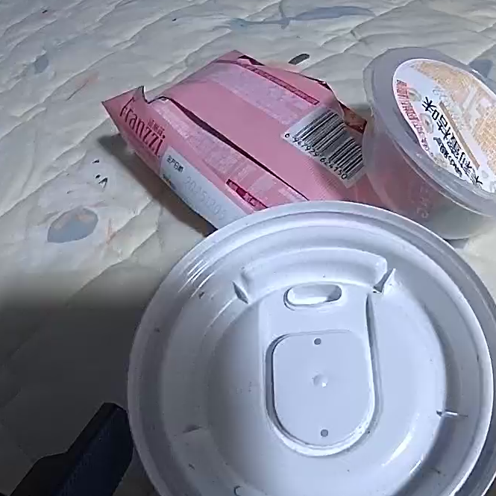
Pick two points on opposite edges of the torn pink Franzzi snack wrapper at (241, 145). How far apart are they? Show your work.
Actual span ~ 7.1 cm
Edge pixels: (154, 171), (342, 117)
Span in pixels = sqrt((342 - 154)**2 + (171 - 117)**2) = 196 px
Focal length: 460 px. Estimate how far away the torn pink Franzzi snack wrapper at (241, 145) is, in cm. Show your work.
Depth = focal length * actual span / span in pixels = 460 * 7.1 / 196 = 16.7 cm
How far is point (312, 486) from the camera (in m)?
0.105
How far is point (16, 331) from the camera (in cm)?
14.7
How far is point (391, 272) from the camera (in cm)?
12.3
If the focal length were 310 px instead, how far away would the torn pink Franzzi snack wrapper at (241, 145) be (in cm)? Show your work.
Depth = focal length * actual span / span in pixels = 310 * 7.1 / 196 = 11.2 cm
